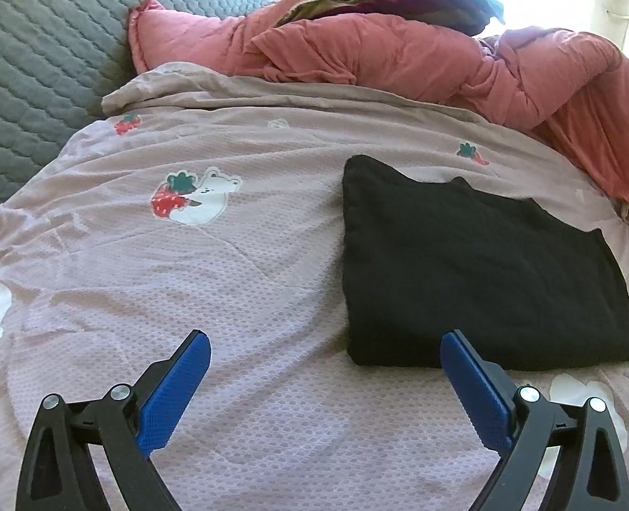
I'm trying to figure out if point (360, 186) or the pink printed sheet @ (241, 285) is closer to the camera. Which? pink printed sheet @ (241, 285)
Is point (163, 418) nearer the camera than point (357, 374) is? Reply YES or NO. YES.
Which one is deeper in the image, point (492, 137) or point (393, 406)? point (492, 137)
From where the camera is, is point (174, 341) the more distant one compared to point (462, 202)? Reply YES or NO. NO.
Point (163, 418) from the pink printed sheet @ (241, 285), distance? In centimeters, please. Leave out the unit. 14.1
